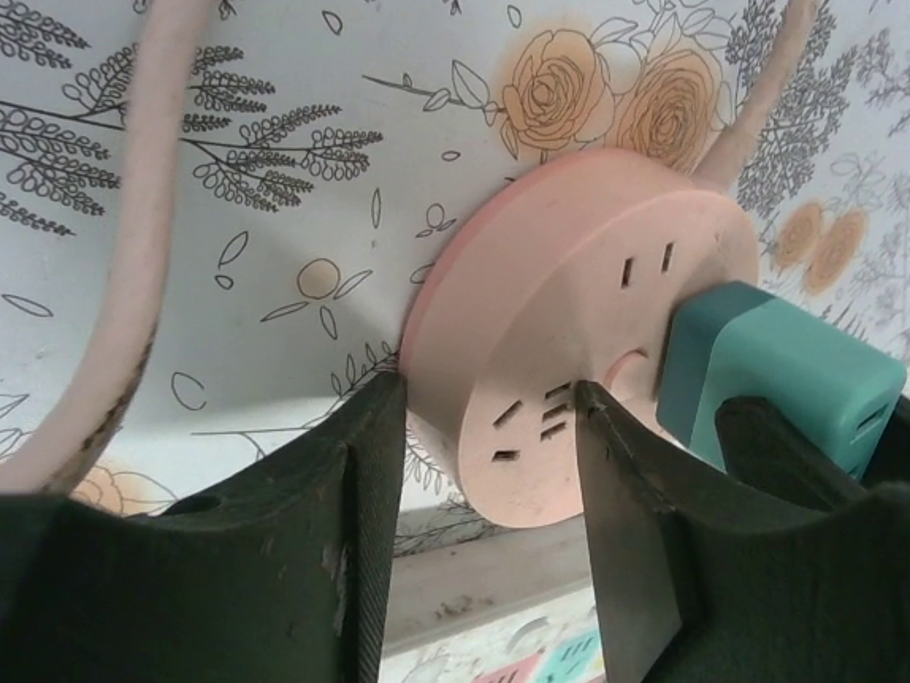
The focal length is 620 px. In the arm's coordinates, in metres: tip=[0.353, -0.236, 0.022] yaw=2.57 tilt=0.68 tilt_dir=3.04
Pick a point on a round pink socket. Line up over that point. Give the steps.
Round pink socket: pixel (568, 325)
Going straight down, the gripper lands at: (487, 388)
Error right in the image: about 0.012 m
Error up in the image: about 0.021 m
Image right, in the arm's axes = (cos(yaw), sin(yaw)) = (cos(2.57), sin(2.57)) = (-0.841, 0.541)
Image up, in the arm's axes = (-sin(yaw), cos(yaw)) = (-0.541, -0.841)
Move = error right * image right + error up * image up = 0.012 * (-0.841, 0.541) + 0.021 * (-0.541, -0.841) = (-0.021, -0.011) m
Target = tip + move = (0.353, -0.236) + (-0.021, -0.011) = (0.332, -0.247) m
Length of the move = sqrt((-0.021)^2 + (-0.011)^2) = 0.024 m
Already lined up (within 0.02 m)? 0.024 >= 0.02, so no
